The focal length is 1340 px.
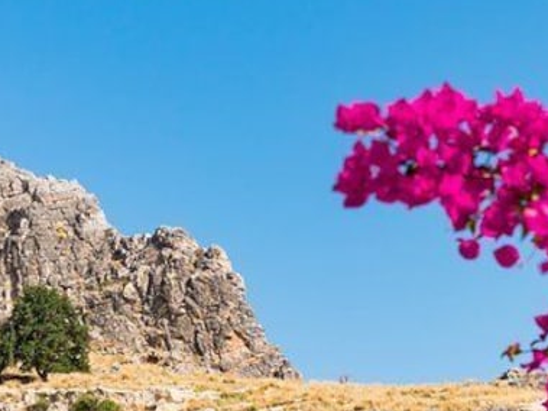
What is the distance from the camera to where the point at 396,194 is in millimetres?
3782

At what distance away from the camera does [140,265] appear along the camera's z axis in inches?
2645

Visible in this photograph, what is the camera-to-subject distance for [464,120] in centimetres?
386

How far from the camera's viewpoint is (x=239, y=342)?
64600 millimetres

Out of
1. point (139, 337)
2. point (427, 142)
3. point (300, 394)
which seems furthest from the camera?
point (139, 337)

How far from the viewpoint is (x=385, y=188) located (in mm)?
3792

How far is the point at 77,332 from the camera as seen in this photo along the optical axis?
194ft

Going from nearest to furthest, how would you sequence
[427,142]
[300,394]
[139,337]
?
[427,142], [300,394], [139,337]

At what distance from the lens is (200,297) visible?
65.1 m

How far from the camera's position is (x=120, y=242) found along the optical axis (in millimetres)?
69313

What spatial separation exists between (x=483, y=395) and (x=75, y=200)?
1185 inches

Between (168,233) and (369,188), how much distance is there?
6505 centimetres

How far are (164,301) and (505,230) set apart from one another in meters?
61.7

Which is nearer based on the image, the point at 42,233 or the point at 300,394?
the point at 300,394

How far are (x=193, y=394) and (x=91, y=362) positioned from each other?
10592 mm

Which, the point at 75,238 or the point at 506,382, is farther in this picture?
the point at 75,238

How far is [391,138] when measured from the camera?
12.6 ft

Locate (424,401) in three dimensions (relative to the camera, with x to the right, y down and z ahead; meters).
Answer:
(5.27, 6.87, 46.92)

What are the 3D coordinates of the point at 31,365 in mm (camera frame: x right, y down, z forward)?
(-10483, 6892, 57323)

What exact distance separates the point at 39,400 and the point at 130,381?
22.1ft

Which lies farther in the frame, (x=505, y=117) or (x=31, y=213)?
(x=31, y=213)

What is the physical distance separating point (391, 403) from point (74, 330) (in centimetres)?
1772

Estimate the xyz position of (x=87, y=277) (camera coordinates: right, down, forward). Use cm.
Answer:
(-946, 363, 6758)
